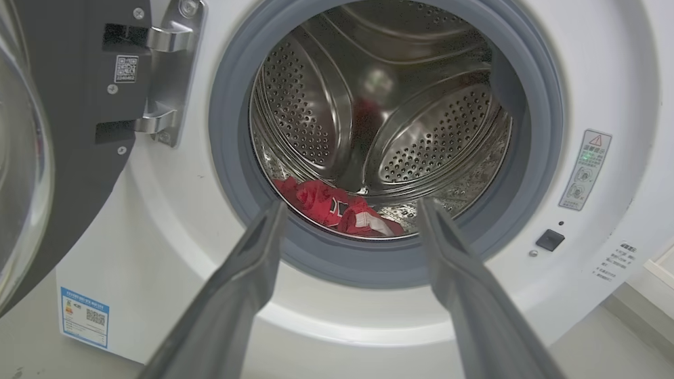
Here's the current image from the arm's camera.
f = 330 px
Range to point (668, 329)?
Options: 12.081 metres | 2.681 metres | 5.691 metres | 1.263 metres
1.263 metres
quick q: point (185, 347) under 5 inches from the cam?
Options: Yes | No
Yes
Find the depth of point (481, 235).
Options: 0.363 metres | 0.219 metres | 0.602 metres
0.363 metres
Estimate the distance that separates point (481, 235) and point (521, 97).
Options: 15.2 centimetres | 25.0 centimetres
15.2 centimetres
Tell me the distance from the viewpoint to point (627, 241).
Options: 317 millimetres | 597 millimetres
317 millimetres
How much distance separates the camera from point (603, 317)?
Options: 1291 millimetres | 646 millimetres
1291 millimetres
